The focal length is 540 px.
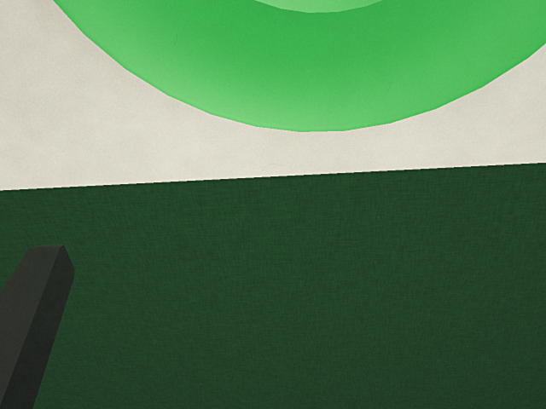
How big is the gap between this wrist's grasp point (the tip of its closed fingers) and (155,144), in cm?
18.6

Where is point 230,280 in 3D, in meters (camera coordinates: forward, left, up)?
(1.750, 0.138, -0.249)

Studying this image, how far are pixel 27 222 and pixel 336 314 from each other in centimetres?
104.1

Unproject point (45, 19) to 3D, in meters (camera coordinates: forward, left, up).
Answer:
(0.233, 0.098, 0.080)

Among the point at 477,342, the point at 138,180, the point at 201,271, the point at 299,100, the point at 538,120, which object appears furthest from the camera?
the point at 477,342

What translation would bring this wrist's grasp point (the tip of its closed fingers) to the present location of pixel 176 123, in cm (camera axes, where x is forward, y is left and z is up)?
(15.8, 5.7, 5.1)

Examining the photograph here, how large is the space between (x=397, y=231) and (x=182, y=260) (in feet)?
2.192

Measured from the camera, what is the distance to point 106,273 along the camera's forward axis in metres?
1.731

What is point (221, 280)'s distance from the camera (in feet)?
5.742

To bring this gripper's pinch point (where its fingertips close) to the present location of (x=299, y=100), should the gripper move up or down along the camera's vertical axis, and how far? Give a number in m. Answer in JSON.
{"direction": "up", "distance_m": 0.057}

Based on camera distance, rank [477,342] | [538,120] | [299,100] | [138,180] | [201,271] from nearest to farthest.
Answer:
[299,100] → [538,120] → [138,180] → [201,271] → [477,342]

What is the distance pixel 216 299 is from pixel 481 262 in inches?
34.13

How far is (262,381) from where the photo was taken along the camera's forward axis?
2183mm

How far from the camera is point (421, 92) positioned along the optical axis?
9.34 inches

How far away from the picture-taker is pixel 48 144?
0.913 feet

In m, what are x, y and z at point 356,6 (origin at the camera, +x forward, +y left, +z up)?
(0.224, -0.035, 0.083)

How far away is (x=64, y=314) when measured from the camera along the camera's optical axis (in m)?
1.883

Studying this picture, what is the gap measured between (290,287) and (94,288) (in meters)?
0.651

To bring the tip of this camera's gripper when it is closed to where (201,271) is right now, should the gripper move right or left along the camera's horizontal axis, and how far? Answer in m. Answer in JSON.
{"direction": "left", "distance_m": 0.237}

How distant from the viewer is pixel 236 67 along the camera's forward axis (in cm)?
23.4

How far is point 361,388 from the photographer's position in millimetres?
2214

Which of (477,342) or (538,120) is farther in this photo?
(477,342)

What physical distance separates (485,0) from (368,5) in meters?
0.046

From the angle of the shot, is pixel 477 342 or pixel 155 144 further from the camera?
pixel 477 342

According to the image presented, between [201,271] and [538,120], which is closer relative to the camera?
[538,120]

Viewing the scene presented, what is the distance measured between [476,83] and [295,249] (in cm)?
142.6

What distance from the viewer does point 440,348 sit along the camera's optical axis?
2.008m
